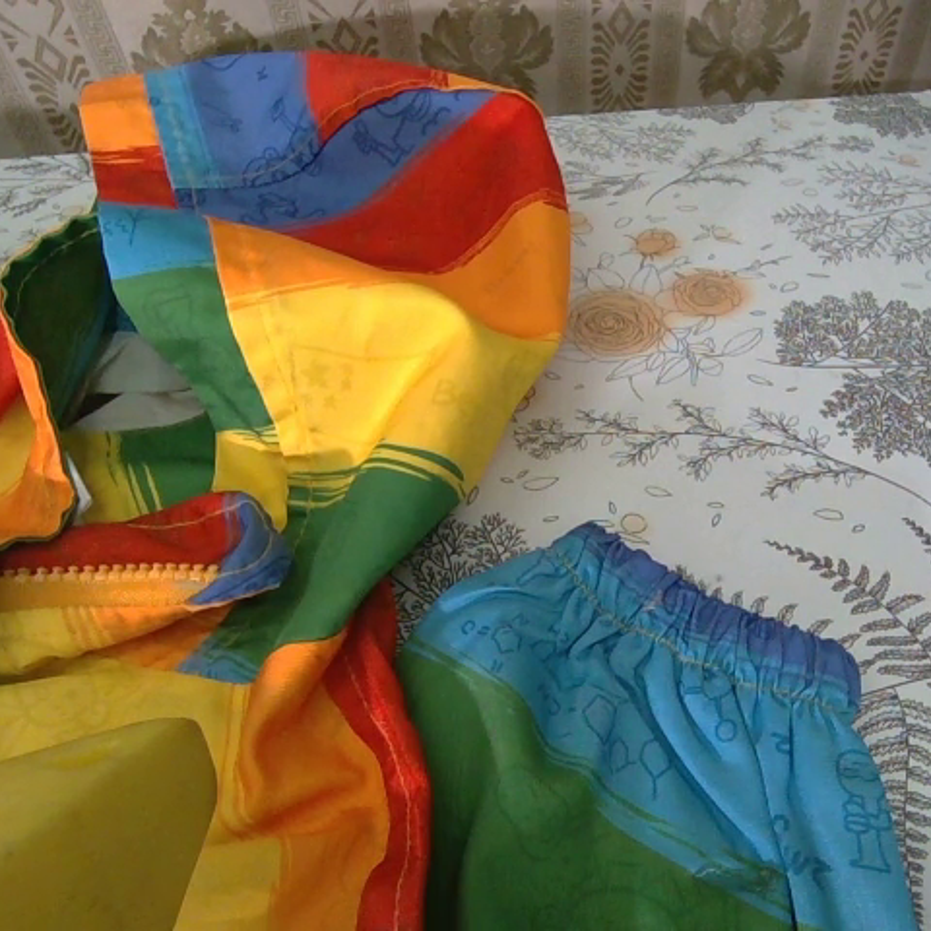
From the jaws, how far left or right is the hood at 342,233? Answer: left: 0.086 m
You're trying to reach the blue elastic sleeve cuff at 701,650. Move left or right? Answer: right
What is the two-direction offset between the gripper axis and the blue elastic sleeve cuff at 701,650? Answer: right: 0.029 m, down: 0.048 m
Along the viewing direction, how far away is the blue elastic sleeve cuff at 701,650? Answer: 0.185 m
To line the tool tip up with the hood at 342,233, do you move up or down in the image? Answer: up
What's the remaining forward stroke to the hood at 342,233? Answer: 0.216 m
